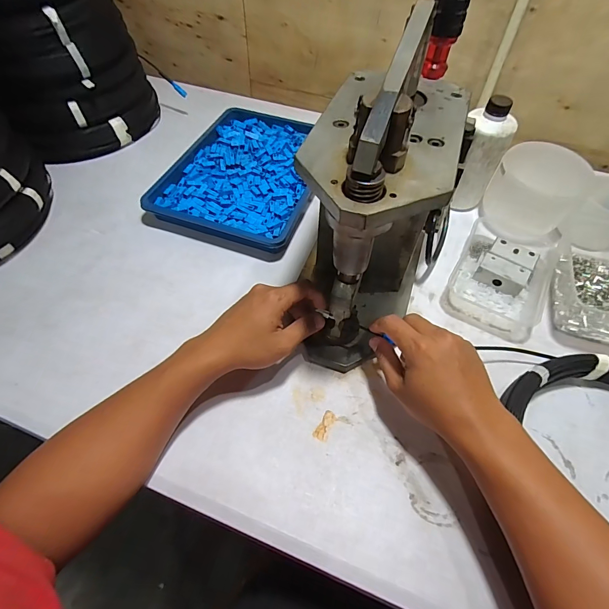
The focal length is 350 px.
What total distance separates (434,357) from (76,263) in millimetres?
492

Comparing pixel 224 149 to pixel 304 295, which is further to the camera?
pixel 224 149

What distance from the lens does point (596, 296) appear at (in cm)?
48.2

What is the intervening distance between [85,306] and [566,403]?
1.978 feet

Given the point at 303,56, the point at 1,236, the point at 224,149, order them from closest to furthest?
the point at 1,236
the point at 224,149
the point at 303,56

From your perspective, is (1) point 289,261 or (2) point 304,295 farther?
(1) point 289,261

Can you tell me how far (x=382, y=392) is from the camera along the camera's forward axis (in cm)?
41.4

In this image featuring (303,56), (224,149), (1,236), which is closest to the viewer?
(1,236)

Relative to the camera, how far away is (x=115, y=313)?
0.465m

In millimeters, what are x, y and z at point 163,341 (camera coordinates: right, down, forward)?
(-178, 47, 446)

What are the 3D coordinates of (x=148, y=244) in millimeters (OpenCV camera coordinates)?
(-240, -93, 545)

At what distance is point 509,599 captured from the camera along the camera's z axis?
0.301 metres

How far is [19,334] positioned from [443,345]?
49.7cm

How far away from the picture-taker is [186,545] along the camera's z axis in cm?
88.8

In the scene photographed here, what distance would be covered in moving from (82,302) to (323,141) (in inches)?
14.65

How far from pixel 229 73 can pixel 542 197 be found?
0.773 meters

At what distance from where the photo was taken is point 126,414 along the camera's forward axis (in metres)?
0.322

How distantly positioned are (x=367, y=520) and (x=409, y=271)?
1.028 ft

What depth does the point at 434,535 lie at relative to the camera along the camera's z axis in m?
0.328

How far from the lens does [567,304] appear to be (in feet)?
1.560

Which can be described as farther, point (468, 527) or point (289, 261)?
point (289, 261)

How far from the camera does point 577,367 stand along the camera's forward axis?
39.8 cm

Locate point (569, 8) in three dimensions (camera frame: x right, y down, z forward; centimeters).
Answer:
(44.7, -49.8, 59.7)
